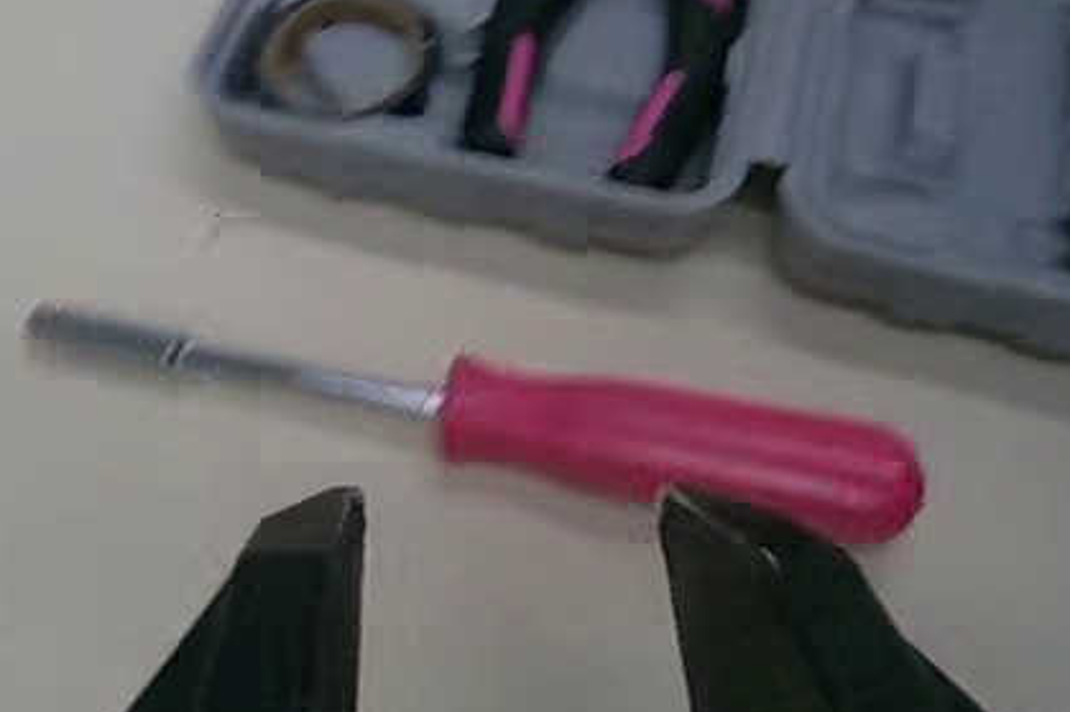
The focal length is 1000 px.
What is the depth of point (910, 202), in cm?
20.7
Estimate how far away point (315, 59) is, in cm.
22.8
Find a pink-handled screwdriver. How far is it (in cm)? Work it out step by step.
Pixel: (619, 440)
Edges: (32, 318), (923, 496)
Apparent size = √((923 - 32)² + (496 - 318)²) = 909 px
Physical size ≈ 17.4 cm
Depth = focal length × physical size / apparent size = 1000 × 17.4 / 909 = 19.1 cm
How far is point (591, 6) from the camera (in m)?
0.23
